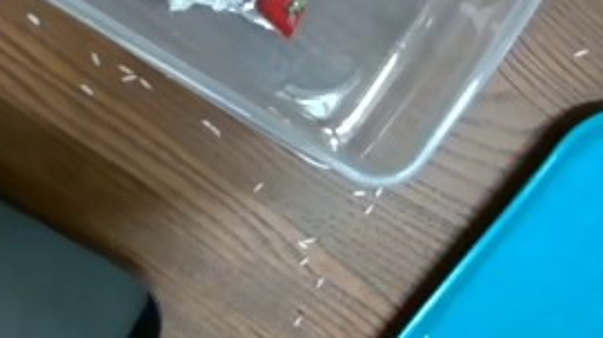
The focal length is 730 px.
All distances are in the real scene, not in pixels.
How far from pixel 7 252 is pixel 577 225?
0.952 ft

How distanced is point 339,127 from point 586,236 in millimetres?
142

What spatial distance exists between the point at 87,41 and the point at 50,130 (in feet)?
0.15

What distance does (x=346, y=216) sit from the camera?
0.37m

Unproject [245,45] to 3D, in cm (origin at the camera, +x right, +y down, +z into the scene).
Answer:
(-2.7, -5.9, 34.9)

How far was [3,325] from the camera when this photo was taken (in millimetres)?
353

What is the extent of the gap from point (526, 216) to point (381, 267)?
0.08 meters

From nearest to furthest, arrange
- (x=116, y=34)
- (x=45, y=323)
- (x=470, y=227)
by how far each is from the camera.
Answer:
(x=116, y=34), (x=45, y=323), (x=470, y=227)

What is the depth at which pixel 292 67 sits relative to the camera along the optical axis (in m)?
0.35

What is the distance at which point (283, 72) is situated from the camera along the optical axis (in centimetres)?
35.4

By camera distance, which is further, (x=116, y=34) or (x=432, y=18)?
(x=432, y=18)

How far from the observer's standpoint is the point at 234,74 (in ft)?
1.15

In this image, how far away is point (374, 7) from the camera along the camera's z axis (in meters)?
0.35

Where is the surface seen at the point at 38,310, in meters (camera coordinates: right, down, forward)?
(-0.132, 0.071, 0.354)

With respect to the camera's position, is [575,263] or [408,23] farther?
[575,263]

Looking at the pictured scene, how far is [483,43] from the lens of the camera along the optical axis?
0.883 ft

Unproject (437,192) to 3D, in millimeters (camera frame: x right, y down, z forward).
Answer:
(69, 12, 375)

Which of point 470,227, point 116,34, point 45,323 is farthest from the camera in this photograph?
point 470,227

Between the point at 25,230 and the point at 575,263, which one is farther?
the point at 575,263

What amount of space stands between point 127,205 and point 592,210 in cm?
23.8

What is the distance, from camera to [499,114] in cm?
37.4

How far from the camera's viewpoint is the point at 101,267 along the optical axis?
0.36 meters

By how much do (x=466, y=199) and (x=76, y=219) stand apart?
0.649ft
